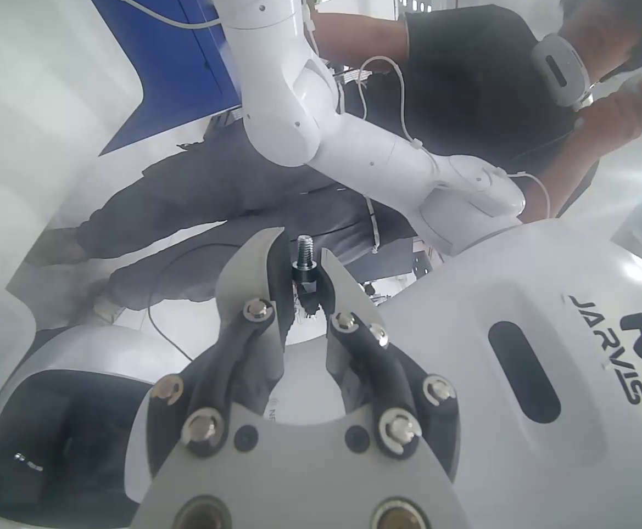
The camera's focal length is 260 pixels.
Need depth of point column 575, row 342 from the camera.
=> 0.174 metres
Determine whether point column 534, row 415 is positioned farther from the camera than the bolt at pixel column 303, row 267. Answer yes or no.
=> Yes
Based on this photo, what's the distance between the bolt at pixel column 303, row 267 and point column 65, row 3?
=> 0.531 metres
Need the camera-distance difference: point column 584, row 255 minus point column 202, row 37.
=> -0.237 metres
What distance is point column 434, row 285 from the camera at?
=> 0.269 metres
